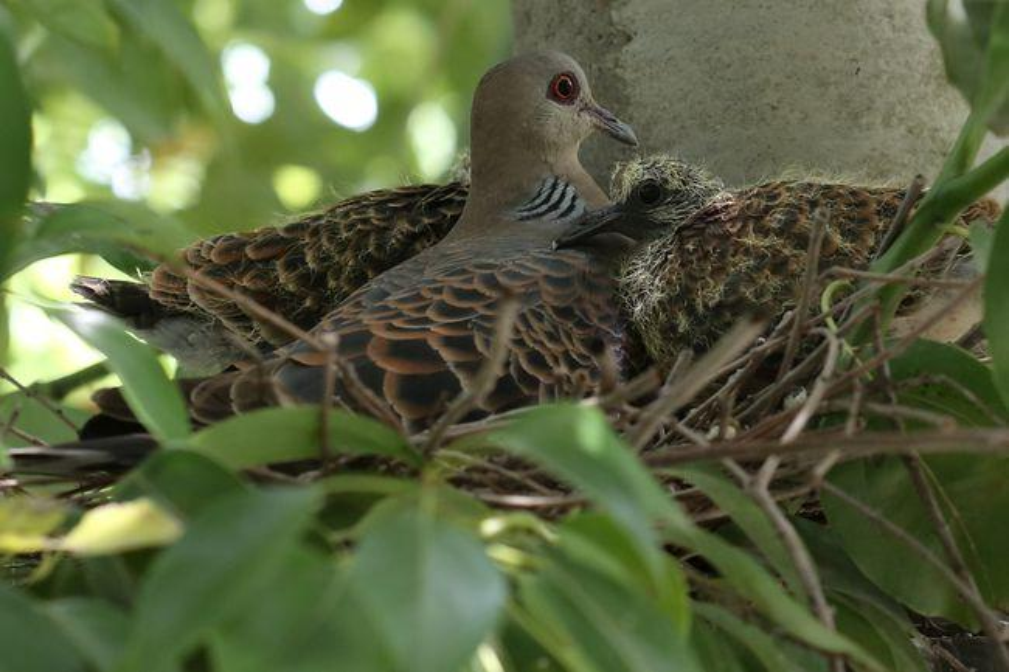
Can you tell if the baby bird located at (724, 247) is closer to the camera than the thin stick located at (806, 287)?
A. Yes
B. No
B. No

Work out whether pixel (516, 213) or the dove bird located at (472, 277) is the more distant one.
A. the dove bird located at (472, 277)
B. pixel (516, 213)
B. pixel (516, 213)

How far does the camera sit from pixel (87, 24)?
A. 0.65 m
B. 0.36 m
A. 0.65 m

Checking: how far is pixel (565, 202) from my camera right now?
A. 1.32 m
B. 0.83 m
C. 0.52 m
B. 0.83 m

